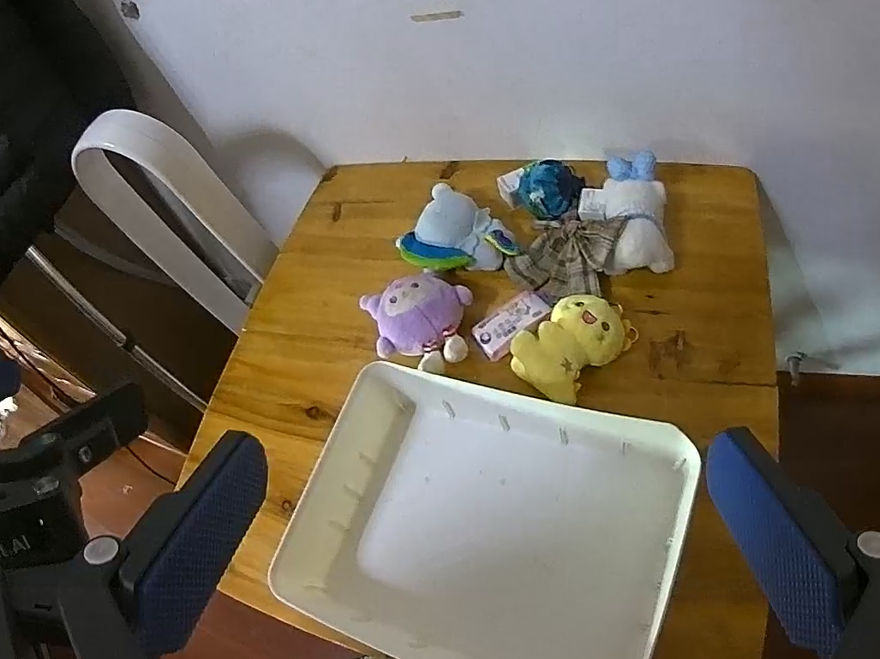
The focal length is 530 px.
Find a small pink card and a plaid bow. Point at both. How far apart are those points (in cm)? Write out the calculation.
Small pink card: pixel (507, 326), depth ≈ 56.2 cm
Plaid bow: pixel (566, 260), depth ≈ 59.9 cm
Gap across the image ≈ 9.9 cm
Depth gap = 59.9 − 56.2 = 3.7 cm
Distance = √(gap across the image² + depth gap²) = √(9.9² + 3.7²) = 10.6 cm
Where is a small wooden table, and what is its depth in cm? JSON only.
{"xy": [721, 326], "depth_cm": 51.6}
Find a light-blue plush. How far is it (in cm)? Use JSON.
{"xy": [451, 225], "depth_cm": 64.0}
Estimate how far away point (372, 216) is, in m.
0.728
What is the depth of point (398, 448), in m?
0.499
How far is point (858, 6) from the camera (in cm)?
37.6
